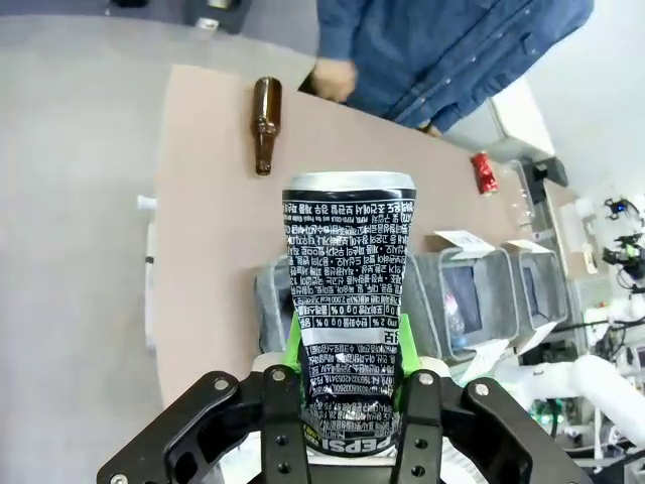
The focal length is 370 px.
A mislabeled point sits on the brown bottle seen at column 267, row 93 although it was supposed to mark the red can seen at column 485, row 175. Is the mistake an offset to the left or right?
left
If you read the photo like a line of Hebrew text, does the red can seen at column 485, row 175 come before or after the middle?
before
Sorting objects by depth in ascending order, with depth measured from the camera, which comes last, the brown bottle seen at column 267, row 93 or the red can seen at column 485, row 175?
the red can
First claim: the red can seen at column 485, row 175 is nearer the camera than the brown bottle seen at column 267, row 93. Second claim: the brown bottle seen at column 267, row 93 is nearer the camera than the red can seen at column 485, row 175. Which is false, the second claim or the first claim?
the first claim
